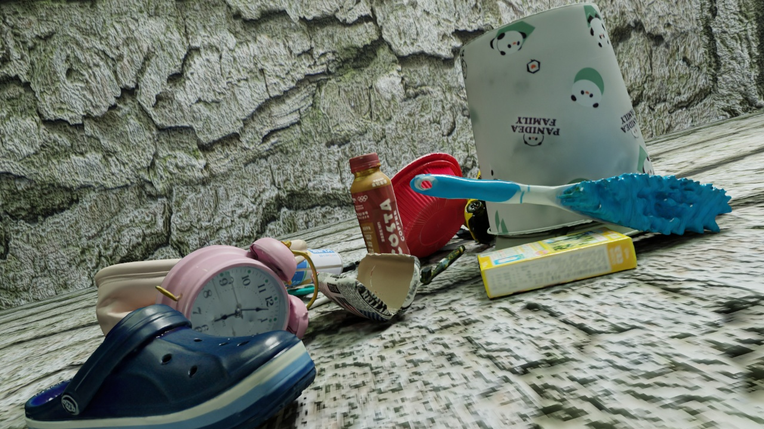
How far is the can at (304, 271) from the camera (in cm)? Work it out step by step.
Edges: (287, 285), (342, 267)
Actual size parallel to the image plane ≈ 8.8 cm
Size in the image = √((342 - 287)² + (285 - 267)²) = 58 px
Focal length ≈ 550 px
Depth = focal length × actual size / size in the image = 550 × 8.8 / 58 = 83.4 cm
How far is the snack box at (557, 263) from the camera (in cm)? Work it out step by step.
Edges: (481, 276), (633, 244)
Actual size parallel to the image plane ≈ 15.5 cm
Size in the image = √((633 - 481)² + (276 - 244)²) = 155 px
Depth = focal length × actual size / size in the image = 550 × 15.5 / 155 = 55.0 cm
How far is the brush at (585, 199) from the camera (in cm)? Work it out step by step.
Edges: (415, 177), (731, 211)
Actual size parallel to the image plane ≈ 34.0 cm
Size in the image = √((731 - 415)² + (211 - 177)²) = 318 px
Depth = focal length × actual size / size in the image = 550 × 34.0 / 318 = 58.8 cm
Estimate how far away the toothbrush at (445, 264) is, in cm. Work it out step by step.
Edges: (420, 282), (464, 245)
Actual size parallel to the image plane ≈ 7.8 cm
Size in the image = √((464 - 420)² + (282 - 245)²) = 57 px
Depth = focal length × actual size / size in the image = 550 × 7.8 / 57 = 75.3 cm
